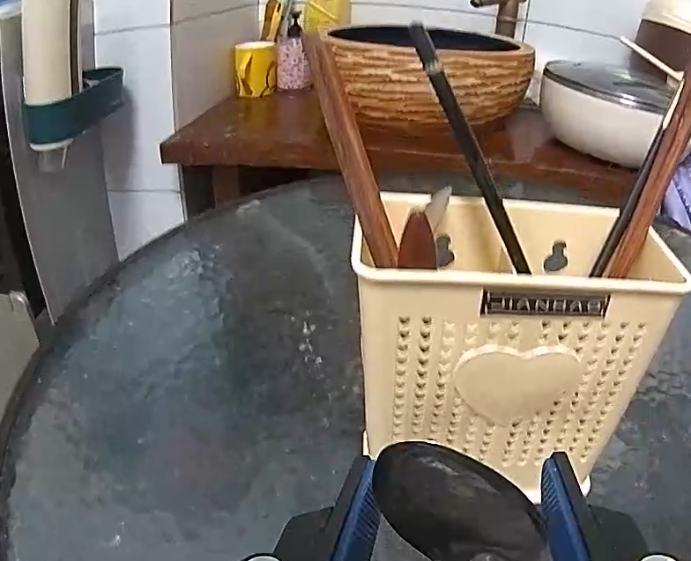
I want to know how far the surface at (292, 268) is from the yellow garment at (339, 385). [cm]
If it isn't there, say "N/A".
N/A
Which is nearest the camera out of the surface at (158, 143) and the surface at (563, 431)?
the surface at (563, 431)
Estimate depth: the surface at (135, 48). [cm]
81.0 cm
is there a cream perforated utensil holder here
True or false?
true
